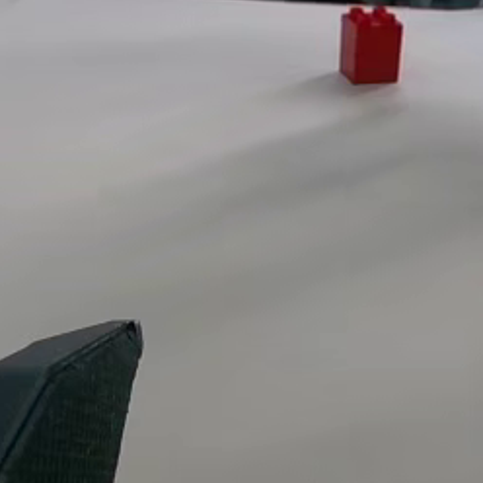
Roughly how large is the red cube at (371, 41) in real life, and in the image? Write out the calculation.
Actual span: about 5.2 cm
Endpoints: (371, 6), (371, 84)
Apparent span = 84 - 6 = 78 px
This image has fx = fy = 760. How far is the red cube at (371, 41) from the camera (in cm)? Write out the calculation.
Distance = focal length * actual span / apparent span = 760 * 5.2 / 78 = 50.7 cm
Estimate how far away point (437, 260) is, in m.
0.33
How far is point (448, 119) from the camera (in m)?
0.46
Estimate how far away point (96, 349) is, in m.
0.09
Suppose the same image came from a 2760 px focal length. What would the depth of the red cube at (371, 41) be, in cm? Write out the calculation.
Distance = focal length * actual span / apparent span = 2760 * 5.2 / 78 = 184.0 cm
